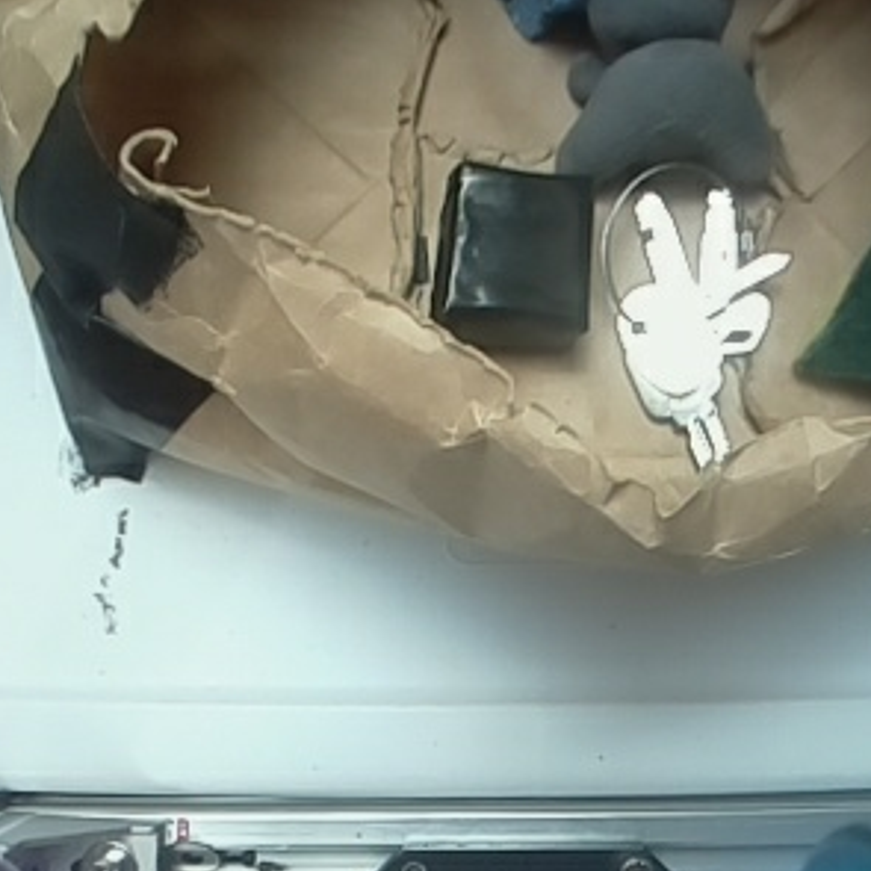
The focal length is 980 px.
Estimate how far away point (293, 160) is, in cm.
29.4
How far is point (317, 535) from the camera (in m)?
0.289
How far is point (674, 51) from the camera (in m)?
0.260
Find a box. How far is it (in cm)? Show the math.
Location: (515, 249)
Edge pixels: (505, 350), (525, 171)
Size in the image = sqrt((525 - 505)^2 + (350 - 171)^2) = 180 px
True size: about 4.9 cm
Depth = focal length * true size / size in the image = 980 * 4.9 / 180 = 26.7 cm
